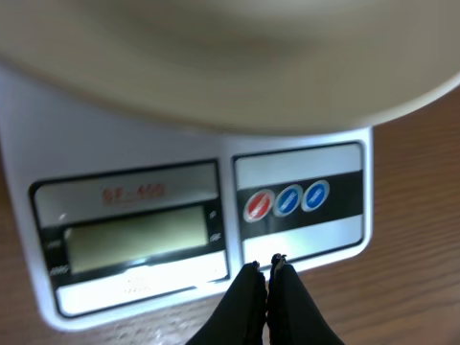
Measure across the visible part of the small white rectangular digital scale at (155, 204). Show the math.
Actual size ~ 15.2 cm
Edges: (9, 192), (356, 254)
Size in pixels = sqrt((356 - 9)**2 + (254 - 192)**2) = 352 px
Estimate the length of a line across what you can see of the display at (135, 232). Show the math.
Actual size ~ 1.8 cm
Edges: (132, 217), (141, 260)
Size in pixels = sqrt((141 - 132)**2 + (260 - 217)**2) = 44 px
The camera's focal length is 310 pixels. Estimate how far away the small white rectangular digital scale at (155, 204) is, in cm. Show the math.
Depth = focal length * actual size / size in pixels = 310 * 15.2 / 352 = 13.4 cm
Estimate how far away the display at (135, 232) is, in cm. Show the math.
Depth = focal length * actual size / size in pixels = 310 * 1.8 / 44 = 12.7 cm
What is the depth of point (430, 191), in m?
0.201
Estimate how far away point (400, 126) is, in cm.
19.1
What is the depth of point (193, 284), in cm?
13.5
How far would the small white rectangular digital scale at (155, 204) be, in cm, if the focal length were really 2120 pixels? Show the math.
Depth = focal length * actual size / size in pixels = 2120 * 15.2 / 352 = 91.5 cm
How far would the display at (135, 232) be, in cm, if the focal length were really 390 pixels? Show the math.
Depth = focal length * actual size / size in pixels = 390 * 1.8 / 44 = 16.0 cm
